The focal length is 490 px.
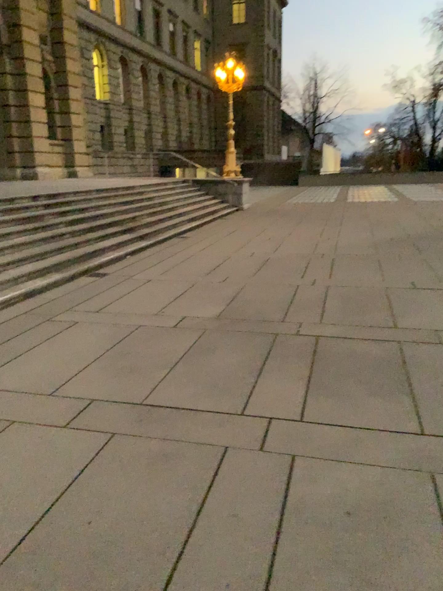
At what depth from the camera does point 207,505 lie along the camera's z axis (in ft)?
8.02

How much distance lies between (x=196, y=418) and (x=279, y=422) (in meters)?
0.56

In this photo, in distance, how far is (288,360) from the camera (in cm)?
424

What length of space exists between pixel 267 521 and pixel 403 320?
3231mm

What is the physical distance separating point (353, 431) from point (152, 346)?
2.20 meters

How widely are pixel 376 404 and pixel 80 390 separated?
7.15ft

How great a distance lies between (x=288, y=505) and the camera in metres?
2.43

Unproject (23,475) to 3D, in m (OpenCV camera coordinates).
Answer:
(-1.10, 1.03, 2.72)

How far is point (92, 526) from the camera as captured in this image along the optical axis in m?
2.31

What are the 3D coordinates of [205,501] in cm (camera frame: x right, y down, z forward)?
(-8, 107, 248)

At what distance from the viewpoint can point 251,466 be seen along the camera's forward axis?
2.76m

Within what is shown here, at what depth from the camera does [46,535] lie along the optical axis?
227 centimetres

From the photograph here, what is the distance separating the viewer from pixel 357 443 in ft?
9.64

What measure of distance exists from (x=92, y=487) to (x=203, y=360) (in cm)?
183

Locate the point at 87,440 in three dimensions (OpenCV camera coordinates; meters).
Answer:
(-0.82, 0.94, 3.04)

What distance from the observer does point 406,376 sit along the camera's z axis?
382 cm

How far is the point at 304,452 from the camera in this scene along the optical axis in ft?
9.43
